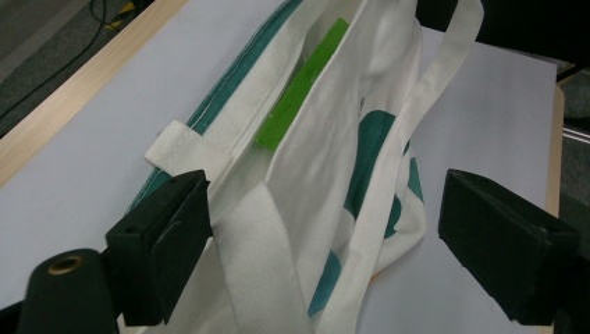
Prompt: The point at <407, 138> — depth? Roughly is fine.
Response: Approximately 26 cm.

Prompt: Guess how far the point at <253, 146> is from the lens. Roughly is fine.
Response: Maybe 17 cm.

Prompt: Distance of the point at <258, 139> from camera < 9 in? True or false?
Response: True

